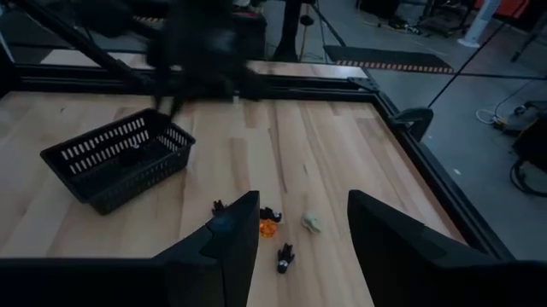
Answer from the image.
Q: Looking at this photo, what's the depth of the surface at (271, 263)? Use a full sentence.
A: Measured from the camera, the surface at (271, 263) is 13.0 inches away.
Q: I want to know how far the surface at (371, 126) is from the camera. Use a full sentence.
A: The z-distance from the camera to the surface at (371, 126) is 22.6 inches.
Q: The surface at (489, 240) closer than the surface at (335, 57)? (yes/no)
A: Yes
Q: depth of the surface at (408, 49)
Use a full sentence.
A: The surface at (408, 49) is at a depth of 129.7 inches.
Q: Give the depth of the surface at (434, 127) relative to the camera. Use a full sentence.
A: The surface at (434, 127) lies at roughly 87.2 inches from the camera.
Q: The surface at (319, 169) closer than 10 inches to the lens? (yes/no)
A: No
